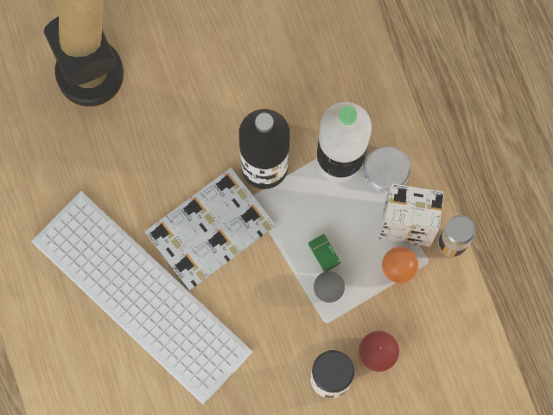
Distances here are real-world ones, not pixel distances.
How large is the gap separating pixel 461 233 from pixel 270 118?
41.1 cm

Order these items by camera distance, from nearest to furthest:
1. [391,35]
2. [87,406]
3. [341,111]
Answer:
[341,111] < [87,406] < [391,35]

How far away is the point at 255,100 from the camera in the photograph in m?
3.046

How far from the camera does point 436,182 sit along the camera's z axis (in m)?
3.015

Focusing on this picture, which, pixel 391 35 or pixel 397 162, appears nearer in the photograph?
pixel 397 162

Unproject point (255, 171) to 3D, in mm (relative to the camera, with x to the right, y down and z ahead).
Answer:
(-37, -63, 2887)

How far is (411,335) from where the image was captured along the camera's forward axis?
2954 mm

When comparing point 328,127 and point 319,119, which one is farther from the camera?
point 319,119

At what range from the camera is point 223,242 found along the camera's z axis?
9.766 ft

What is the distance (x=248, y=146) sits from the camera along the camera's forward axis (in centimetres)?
277.4

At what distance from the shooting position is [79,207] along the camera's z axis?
9.787 feet

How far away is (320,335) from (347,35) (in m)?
0.571

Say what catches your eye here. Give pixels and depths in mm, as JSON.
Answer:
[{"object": "ball", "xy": [329, 286], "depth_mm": 2914}]

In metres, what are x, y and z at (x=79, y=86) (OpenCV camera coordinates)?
(-0.363, -0.223, 3.013)

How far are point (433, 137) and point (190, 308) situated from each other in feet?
3.392

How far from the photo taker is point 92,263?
296.4cm

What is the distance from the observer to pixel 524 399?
9.613 ft

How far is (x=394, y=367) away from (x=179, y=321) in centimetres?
39.7
